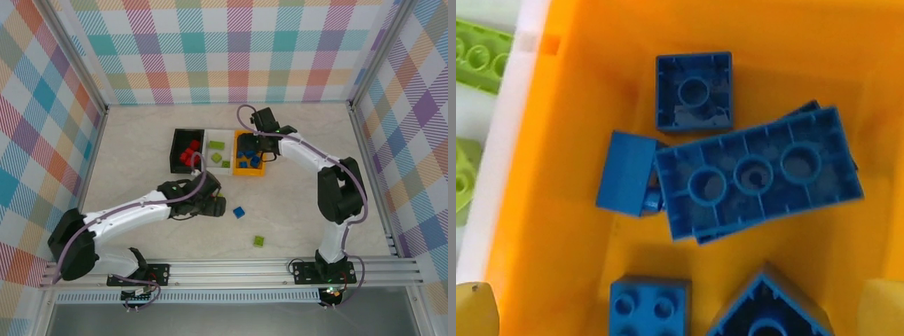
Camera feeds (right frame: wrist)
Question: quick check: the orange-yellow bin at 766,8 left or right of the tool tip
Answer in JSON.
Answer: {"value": "right"}

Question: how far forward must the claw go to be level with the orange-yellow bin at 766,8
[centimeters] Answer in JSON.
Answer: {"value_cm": 8.0}

